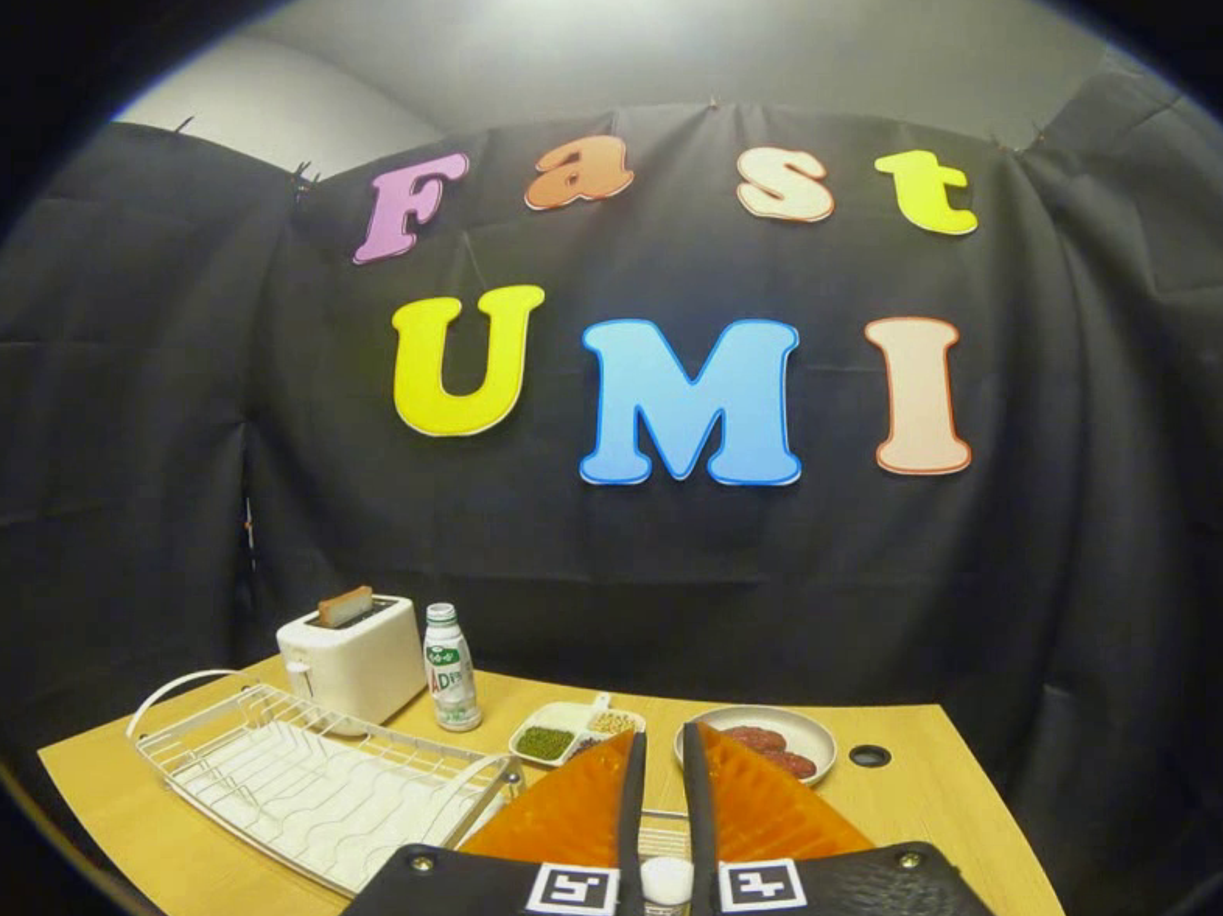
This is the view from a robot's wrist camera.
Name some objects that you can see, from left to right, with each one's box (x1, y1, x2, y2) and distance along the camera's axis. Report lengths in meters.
1. white toaster: [277, 594, 426, 725]; 0.551 m
2. pink letter F: [353, 152, 468, 264]; 0.771 m
3. yellow letter U: [392, 285, 545, 437]; 0.824 m
4. small white bottle: [423, 602, 482, 731]; 0.577 m
5. white divided food tray: [507, 694, 646, 768]; 0.636 m
6. orange letter A: [524, 135, 633, 210]; 0.747 m
7. blue letter M: [579, 319, 801, 485]; 0.773 m
8. white round plate: [674, 704, 837, 785]; 0.599 m

